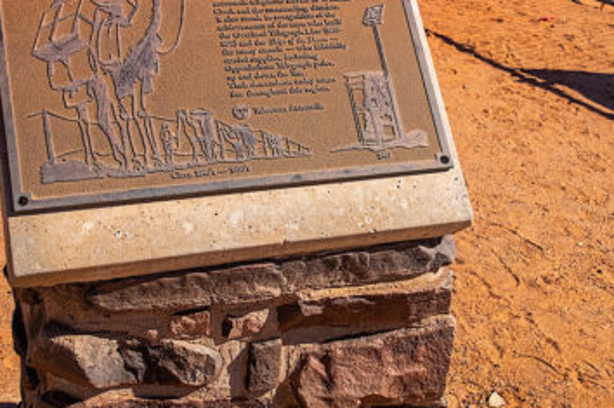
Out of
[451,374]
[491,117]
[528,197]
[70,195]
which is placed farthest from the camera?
[491,117]

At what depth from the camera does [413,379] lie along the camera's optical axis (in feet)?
9.42

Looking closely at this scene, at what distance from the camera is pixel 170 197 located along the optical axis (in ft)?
8.35

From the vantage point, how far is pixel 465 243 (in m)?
5.44

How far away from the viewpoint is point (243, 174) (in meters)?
2.63

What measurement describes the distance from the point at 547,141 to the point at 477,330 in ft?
7.75

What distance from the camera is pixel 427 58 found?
2933 mm

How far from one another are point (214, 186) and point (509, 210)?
11.3 ft

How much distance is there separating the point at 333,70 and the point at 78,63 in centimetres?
65

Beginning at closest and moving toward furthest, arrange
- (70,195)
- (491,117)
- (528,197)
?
(70,195) < (528,197) < (491,117)

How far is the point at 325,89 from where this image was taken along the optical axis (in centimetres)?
279

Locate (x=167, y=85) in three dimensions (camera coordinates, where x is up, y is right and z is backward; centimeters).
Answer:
(29, -34, -267)

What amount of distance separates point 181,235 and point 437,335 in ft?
2.56

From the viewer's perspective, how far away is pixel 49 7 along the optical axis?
2.63 metres

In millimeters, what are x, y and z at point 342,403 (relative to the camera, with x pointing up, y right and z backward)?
(-526, 94, -2810)

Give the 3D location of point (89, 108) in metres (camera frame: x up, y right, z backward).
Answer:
(0.23, -0.52, -2.60)

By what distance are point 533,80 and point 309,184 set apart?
5.45 meters

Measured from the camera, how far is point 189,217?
2.54m

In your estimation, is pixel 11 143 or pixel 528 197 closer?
pixel 11 143

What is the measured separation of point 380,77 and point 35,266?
1.03m

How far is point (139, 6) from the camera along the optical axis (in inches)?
106

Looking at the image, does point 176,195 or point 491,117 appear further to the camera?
point 491,117

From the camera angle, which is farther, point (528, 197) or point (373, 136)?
point (528, 197)
